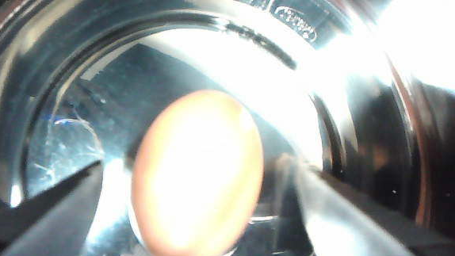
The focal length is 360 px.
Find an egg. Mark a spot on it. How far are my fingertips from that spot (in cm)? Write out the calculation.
Where the fingertips would meet: pixel (207, 169), depth: about 13.4 cm
Egg: pixel (198, 169), depth: about 11.0 cm
Forward = object depth - fingertip depth = 11.0 - 13.4 = -2.4 cm
Right of the fingertips: about -0.3 cm
Down from the fingertips: about -0.5 cm
Straight-line distance = sqrt(forward^2 + right^2 + down^2) = sqrt((-2.4)^2 + (-0.3)^2 + (-0.5)^2) = 2.5 cm
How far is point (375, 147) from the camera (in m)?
0.146
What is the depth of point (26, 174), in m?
0.155
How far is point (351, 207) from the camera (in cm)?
8.7
